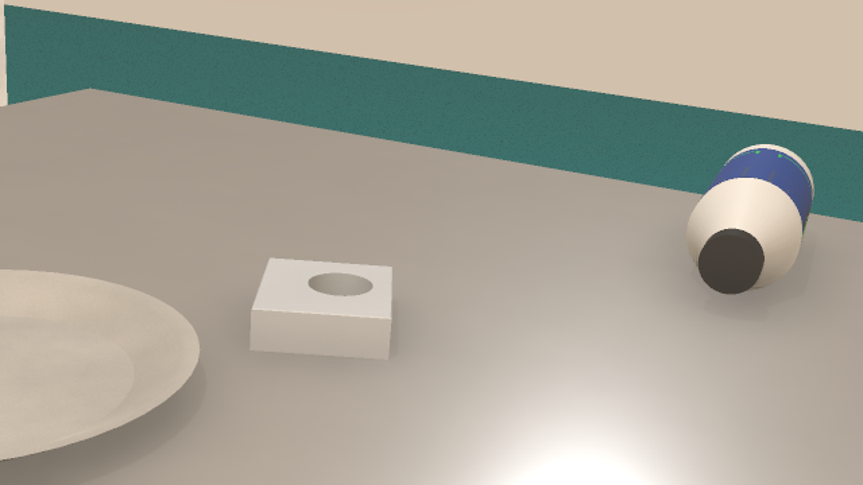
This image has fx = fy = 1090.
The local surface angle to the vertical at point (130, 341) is 60 degrees.
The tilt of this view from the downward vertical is 72 degrees.
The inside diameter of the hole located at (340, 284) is 2.9 cm.
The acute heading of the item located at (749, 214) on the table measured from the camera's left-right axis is 68 degrees.
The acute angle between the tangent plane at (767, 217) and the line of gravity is 49 degrees.
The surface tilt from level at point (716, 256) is 90 degrees.
